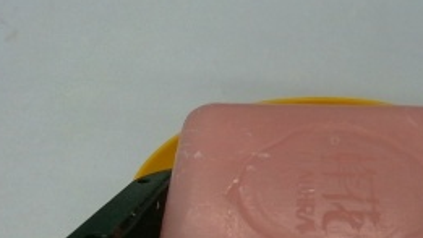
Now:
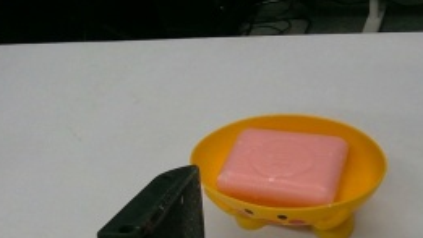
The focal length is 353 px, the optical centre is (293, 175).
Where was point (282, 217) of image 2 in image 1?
out of view
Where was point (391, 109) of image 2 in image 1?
out of view
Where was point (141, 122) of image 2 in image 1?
[25, 76]
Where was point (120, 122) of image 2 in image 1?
out of view
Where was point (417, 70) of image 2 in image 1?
out of view
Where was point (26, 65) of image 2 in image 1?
out of view
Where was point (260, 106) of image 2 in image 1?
[234, 40]
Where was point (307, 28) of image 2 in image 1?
out of view
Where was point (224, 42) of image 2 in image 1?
out of view
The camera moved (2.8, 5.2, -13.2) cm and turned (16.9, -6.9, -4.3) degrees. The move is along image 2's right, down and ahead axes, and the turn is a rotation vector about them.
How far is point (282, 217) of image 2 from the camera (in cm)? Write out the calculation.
In image 1: out of view, so can't triangulate
Depth ≈ 20.2 cm
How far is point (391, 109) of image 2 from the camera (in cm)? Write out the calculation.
In image 1: out of view, so can't triangulate
Depth ≈ 30.8 cm
